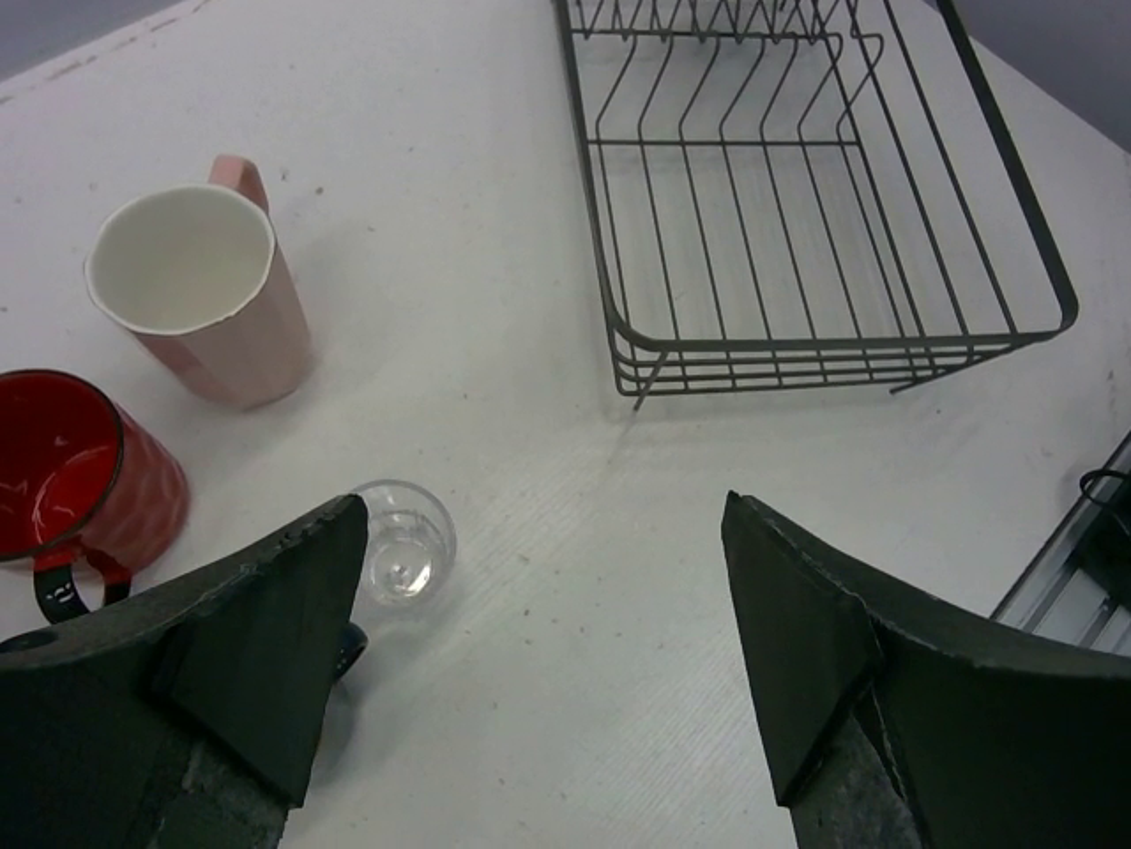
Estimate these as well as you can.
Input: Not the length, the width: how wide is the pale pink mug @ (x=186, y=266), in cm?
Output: around 7.5 cm
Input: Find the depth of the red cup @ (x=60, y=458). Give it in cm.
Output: around 36.2 cm
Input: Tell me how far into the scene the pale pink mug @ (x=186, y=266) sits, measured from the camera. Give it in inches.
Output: around 13.5 in
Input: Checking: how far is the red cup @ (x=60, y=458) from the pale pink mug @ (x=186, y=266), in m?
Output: around 0.127 m
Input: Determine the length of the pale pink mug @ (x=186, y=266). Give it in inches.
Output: around 4.3 in
